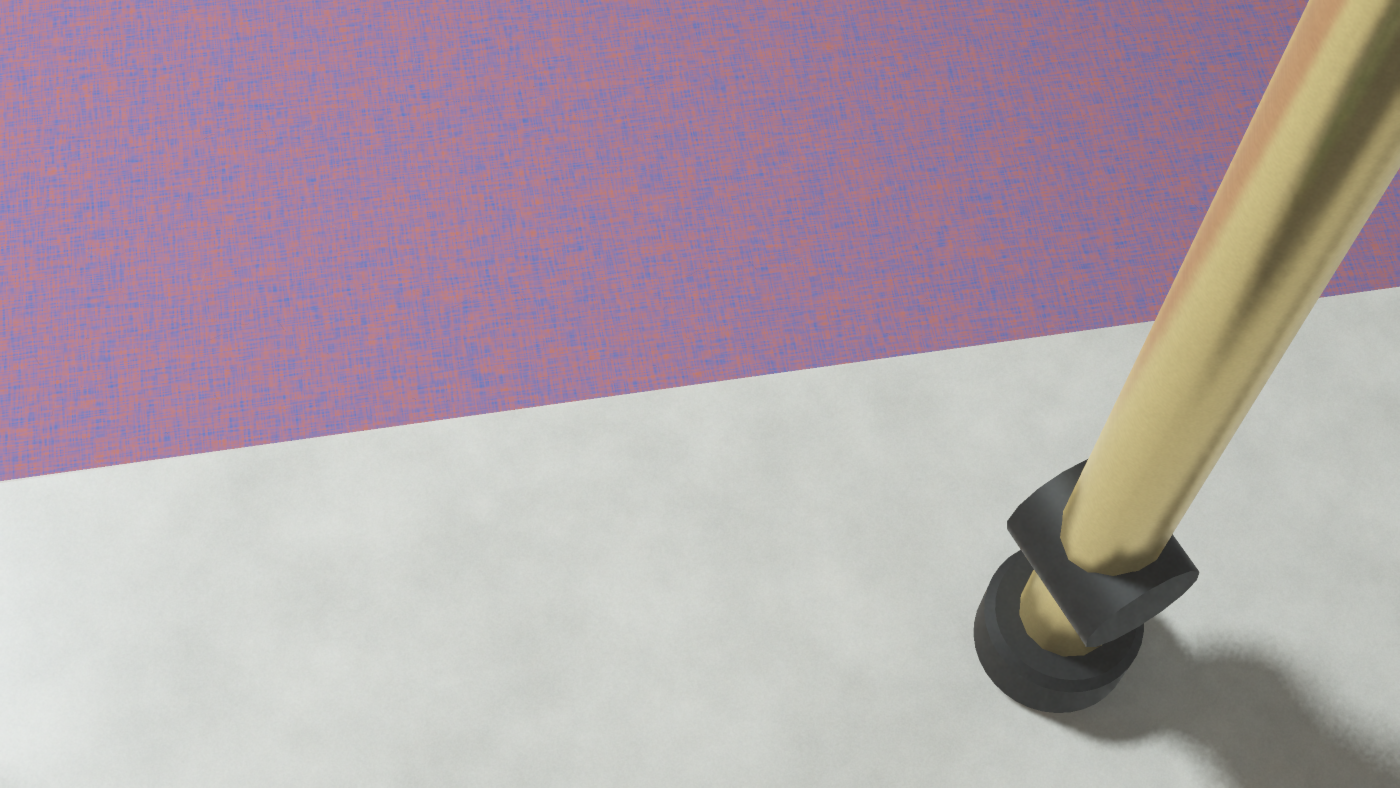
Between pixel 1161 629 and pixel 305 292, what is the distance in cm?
97.7

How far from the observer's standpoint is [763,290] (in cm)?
168.4

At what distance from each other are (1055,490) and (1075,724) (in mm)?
138

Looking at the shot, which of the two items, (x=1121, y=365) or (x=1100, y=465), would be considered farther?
(x=1121, y=365)

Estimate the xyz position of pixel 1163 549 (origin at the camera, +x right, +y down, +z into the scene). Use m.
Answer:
(0.177, 0.059, 0.751)

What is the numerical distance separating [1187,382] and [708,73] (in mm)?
1220

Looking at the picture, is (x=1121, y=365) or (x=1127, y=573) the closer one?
(x=1127, y=573)

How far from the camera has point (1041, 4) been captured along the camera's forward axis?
1.843 metres

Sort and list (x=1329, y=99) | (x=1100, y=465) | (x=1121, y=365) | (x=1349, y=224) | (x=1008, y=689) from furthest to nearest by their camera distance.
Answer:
(x=1121, y=365) > (x=1008, y=689) > (x=1100, y=465) > (x=1349, y=224) > (x=1329, y=99)

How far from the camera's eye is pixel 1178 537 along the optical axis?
89.1 centimetres

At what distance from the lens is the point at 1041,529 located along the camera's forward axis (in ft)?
2.502

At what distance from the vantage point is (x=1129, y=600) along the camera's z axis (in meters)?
0.741

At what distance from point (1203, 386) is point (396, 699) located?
389mm

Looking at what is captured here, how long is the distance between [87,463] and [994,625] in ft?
3.189

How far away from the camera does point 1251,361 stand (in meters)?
0.593

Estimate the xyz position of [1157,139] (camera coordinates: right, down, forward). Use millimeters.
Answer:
(414, -230, 1777)

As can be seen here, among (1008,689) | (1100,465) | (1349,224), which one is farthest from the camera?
(1008,689)

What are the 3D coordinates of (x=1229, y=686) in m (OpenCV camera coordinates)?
(0.231, 0.128, 0.858)

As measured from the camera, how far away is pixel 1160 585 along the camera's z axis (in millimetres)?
743

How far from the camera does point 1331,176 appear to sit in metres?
0.504

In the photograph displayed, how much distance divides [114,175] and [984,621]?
3.654 ft

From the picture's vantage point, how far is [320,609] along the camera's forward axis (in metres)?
0.856
